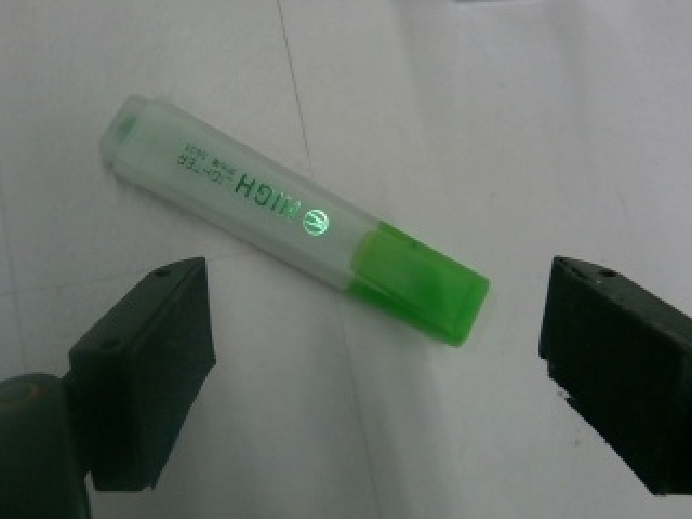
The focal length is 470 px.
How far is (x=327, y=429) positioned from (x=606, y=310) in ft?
0.306

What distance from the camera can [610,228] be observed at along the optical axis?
17.2 centimetres

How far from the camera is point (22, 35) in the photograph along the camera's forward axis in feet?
0.463

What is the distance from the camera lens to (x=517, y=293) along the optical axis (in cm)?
16.2

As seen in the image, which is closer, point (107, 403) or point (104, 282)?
point (107, 403)

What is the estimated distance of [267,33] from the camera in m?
0.156

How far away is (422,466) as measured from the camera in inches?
5.90

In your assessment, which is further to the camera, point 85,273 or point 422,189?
point 422,189

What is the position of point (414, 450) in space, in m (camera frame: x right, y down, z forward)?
(0.022, 0.061, 0.150)

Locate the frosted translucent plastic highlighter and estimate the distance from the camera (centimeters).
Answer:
(295, 221), 13.6 centimeters

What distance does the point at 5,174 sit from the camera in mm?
136

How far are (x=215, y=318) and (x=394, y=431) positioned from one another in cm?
6.6

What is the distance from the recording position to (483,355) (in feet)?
0.517

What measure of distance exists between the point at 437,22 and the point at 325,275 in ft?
0.332

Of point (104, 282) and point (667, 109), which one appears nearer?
point (104, 282)

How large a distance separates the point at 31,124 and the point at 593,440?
0.208 meters

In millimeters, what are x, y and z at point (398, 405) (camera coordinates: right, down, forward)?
(17, 47, 150)

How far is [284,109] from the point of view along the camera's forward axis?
15.4cm
